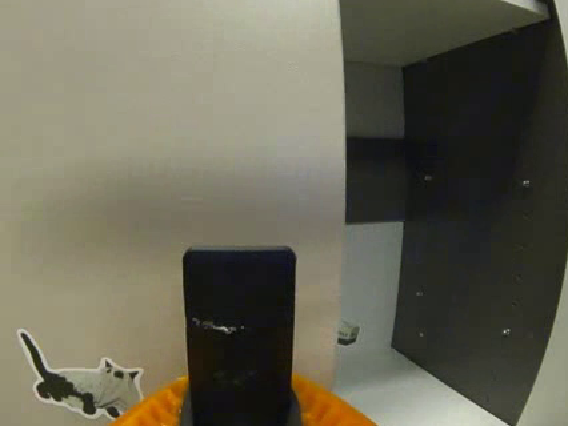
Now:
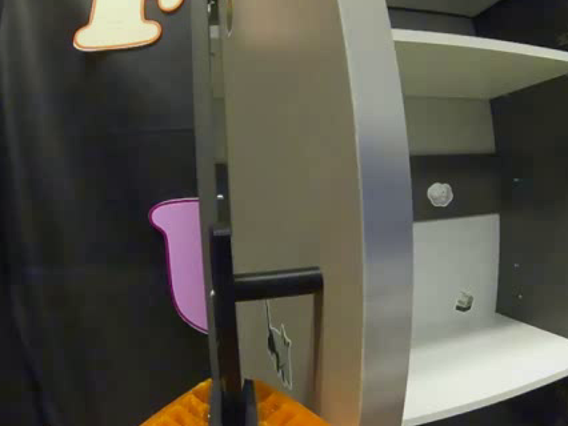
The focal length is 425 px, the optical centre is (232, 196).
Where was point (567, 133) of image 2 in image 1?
[504, 118]
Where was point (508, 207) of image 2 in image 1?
[415, 214]
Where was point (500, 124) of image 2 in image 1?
[412, 102]
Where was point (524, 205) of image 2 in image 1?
[435, 214]
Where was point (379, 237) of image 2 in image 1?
moved
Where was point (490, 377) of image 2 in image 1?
out of view
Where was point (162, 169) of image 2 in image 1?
out of view
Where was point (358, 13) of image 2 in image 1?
moved
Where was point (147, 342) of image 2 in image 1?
out of view
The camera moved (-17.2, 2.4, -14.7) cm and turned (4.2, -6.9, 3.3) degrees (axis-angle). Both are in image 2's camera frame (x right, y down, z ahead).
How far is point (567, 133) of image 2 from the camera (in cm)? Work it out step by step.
Match in image 1: (504, 118)
Lens distortion: too large to triangulate
Depth by eye: about 44.0 cm
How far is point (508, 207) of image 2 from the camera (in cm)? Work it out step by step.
Match in image 1: (415, 214)
Lens distortion: too large to triangulate
Depth by eye: about 59.7 cm
